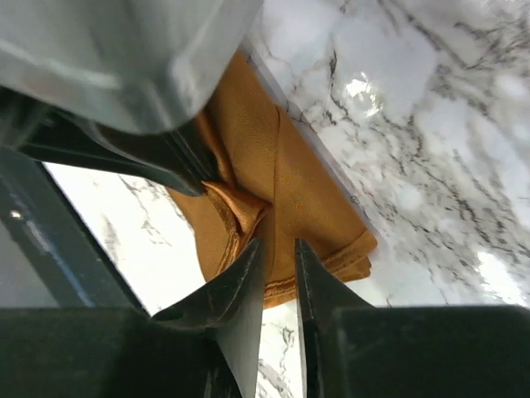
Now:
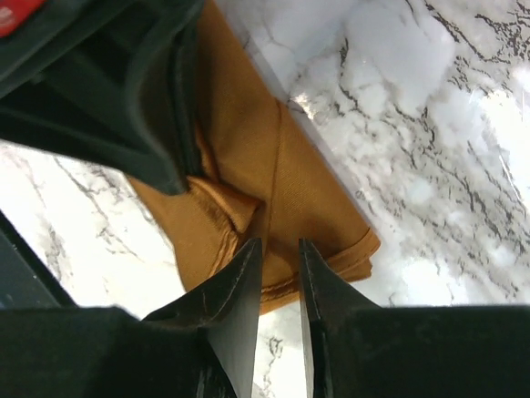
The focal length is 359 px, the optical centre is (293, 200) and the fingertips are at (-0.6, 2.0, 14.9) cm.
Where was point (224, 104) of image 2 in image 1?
[234, 113]
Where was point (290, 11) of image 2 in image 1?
[284, 27]
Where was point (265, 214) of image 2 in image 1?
[272, 214]
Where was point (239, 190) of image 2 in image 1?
[251, 192]
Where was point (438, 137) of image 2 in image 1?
[425, 145]
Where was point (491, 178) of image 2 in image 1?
[479, 187]
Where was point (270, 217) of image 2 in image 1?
[275, 217]
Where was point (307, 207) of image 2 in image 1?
[306, 209]
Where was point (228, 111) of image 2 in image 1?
[237, 120]
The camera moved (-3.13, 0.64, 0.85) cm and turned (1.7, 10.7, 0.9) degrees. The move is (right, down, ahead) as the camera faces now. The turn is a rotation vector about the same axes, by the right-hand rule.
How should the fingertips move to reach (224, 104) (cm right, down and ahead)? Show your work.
In image 1: (234, 113)
Lens distortion: small
With the camera's turn undone = (234, 113) rotated by (-1.7, -10.7, -0.9) degrees = (161, 122)
Parallax in x = 161 - 224 = -63 px
Pixels from centre = 161 - 293 = -132 px
Depth = (focal length * move right - pixels from centre * move ahead) / parallax = (359 * (-3.13) - (-132) * 0.85) / (-63) = (-1123.67 - (-112.2)) / (-63) = -1011.47 / (-63) = 16.1 cm
Right of the camera = (x - centre x) * depth / focal length = (224 - 293) * 16.1 / 359 = -3.1 cm
Down from the camera = (y - centre y) * depth / focal length = (104 - 200) * 16.1 / 359 = -4.3 cm
Offset = (right, down, depth) - fingertips = (-3.1, -4.3, 16.1) - (-0.6, 2.0, 14.9) = (-2.5, -6.3, 1.2) cm
Between the fingers? no
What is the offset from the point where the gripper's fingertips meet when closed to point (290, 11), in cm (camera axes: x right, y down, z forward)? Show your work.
In image 1: (284, 27)
Lens distortion: small
With the camera's turn undone = (284, 27) rotated by (-1.7, -10.7, -0.9) degrees = (214, 37)
Parallax in x = 214 - 290 = -76 px
Pixels from centre = 214 - 293 = -79 px
Depth = (focal length * move right - pixels from centre * move ahead) / parallax = (359 * (-3.13) - (-79) * 0.85) / (-76) = (-1123.67 - (-67.15)) / (-76) = -1056.52 / (-76) = 13.9 cm
Right of the camera = (x - centre x) * depth / focal length = (290 - 293) * 13.9 / 359 = -0.1 cm
Down from the camera = (y - centre y) * depth / focal length = (11 - 200) * 13.9 / 359 = -7.3 cm
Offset = (right, down, depth) - fingertips = (-0.1, -7.3, 13.9) - (-0.6, 2.0, 14.9) = (0.5, -9.3, -1.0) cm
Between the fingers? no
